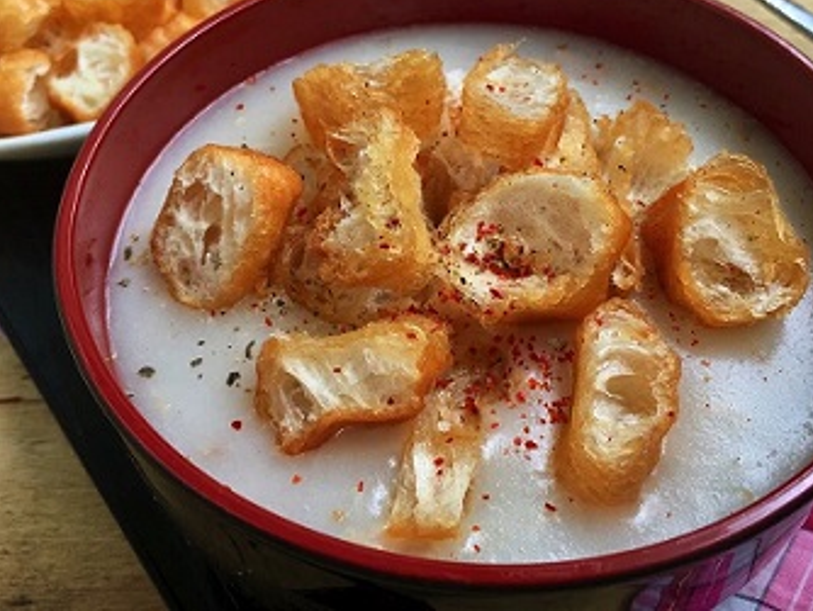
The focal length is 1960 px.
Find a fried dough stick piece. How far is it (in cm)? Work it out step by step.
Pixel: (617, 405)
Endpoints: (602, 502), (631, 303)
Span in pixels = sqrt((631 - 602)^2 + (502 - 303)^2) = 201 px
Physical span: about 2.6 cm
Distance = focal length * physical span / span in pixels = 1960 * 2.6 / 201 = 25.4 cm
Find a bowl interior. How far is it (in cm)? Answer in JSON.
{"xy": [561, 8], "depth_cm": 32.6}
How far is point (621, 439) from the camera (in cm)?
25.1
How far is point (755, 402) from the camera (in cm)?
26.9
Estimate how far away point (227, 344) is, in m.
0.28
